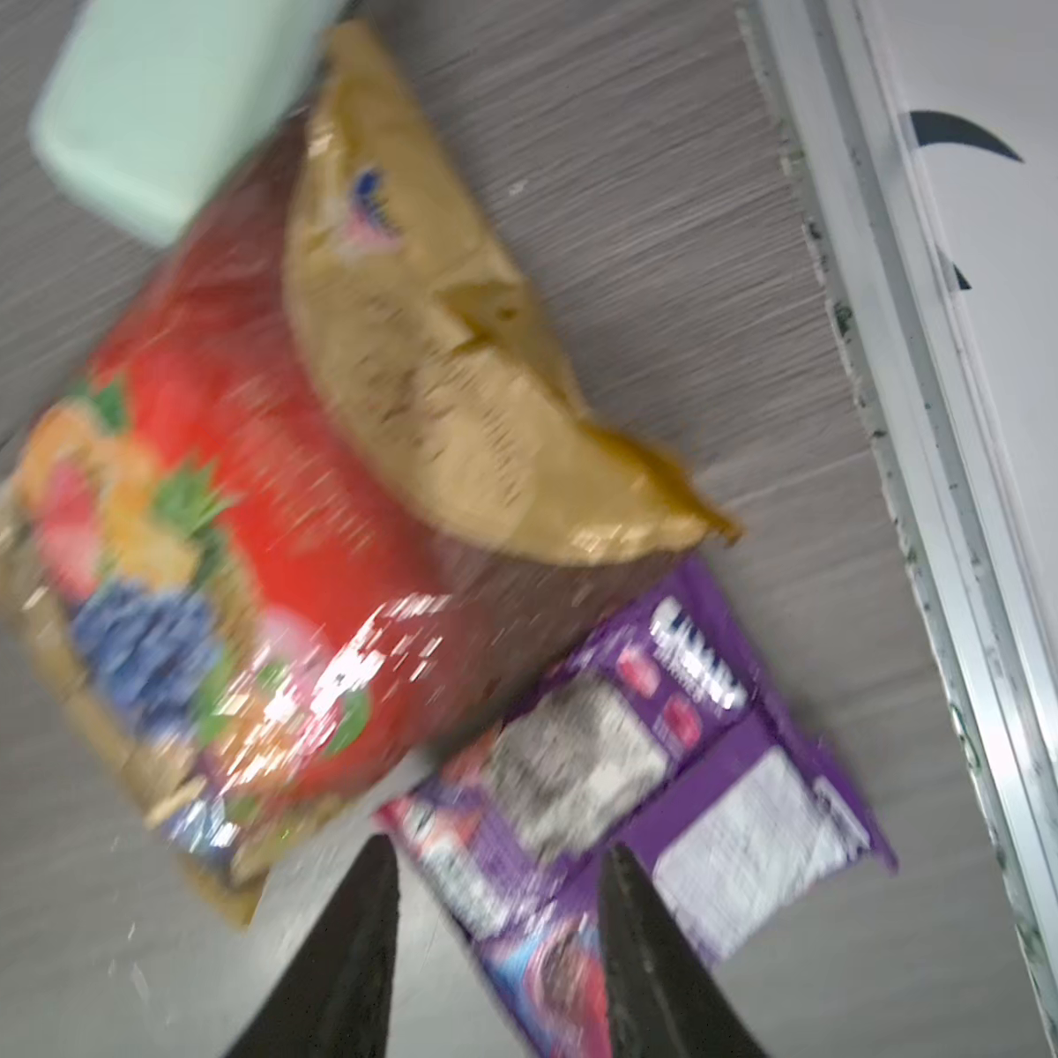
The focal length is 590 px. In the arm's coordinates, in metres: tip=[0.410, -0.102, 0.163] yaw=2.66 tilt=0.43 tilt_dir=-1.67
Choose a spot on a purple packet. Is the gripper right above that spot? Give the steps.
Purple packet: at (681, 788)
Where the gripper would land: (551, 658)
Error right in the image ≈ 0.046 m
Error up in the image ≈ -0.046 m
Image right, in the arm's axes = (cos(yaw), sin(yaw)) = (cos(2.66), sin(2.66)) = (-0.886, 0.463)
Image up, in the arm's axes = (-sin(yaw), cos(yaw)) = (-0.463, -0.886)
Move = error right · image right + error up · image up = 0.046 · (-0.886, 0.463) + (-0.046) · (-0.463, -0.886) = (-0.019, 0.062) m
Goal = tip + move = (0.410, -0.102) + (-0.019, 0.062) = (0.391, -0.040) m
Distance to move = √((-0.019)² + 0.062²) = 0.065 m
Lined up (within 0.02 m)? 0.065 ≥ 0.02, so no
